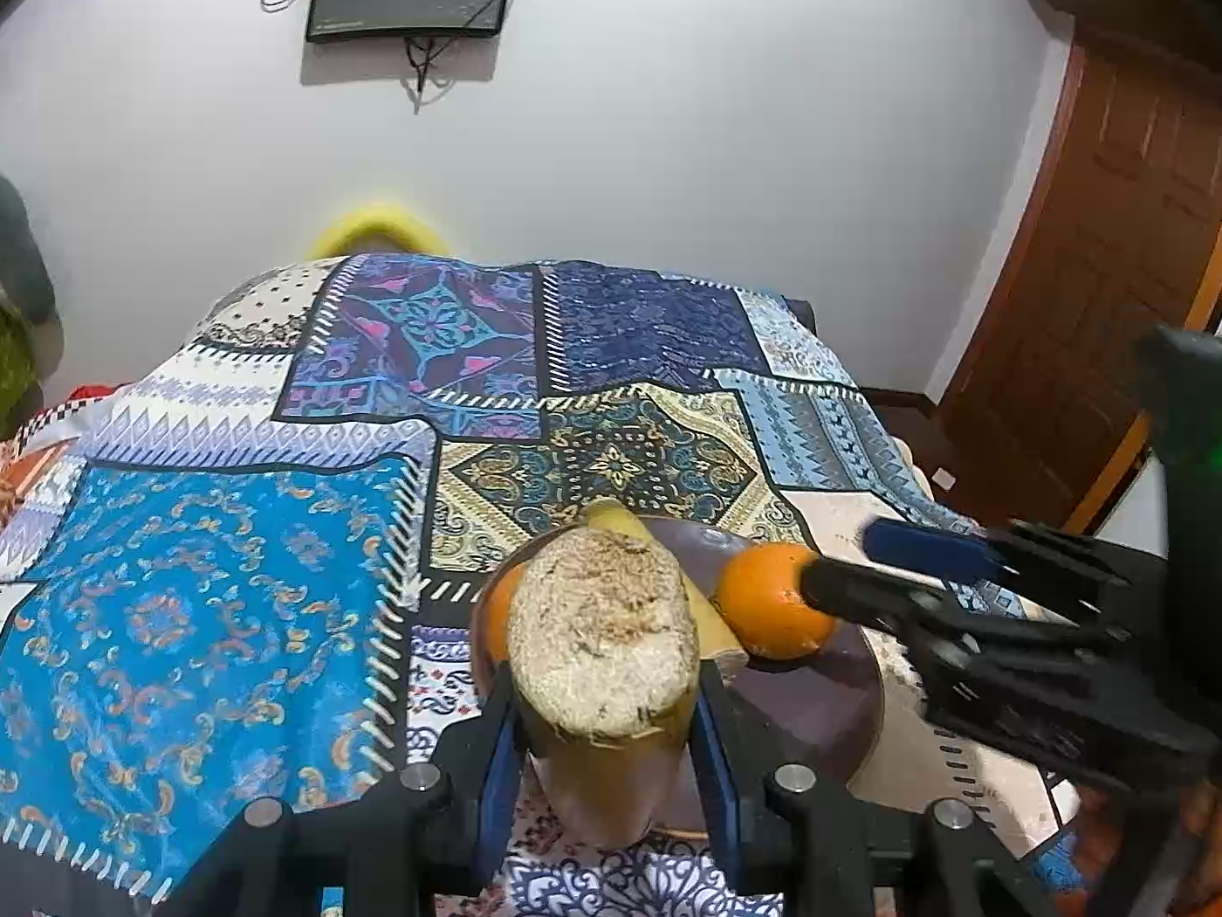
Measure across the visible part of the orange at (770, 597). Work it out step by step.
Physical span ≈ 5.7 cm
Opposite edges: (756, 545), (788, 659)
Span in the image = √((788 − 756)² + (659 − 545)²) = 118 px
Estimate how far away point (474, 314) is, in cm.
44.0
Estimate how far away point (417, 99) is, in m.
0.785
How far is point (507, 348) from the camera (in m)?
0.435
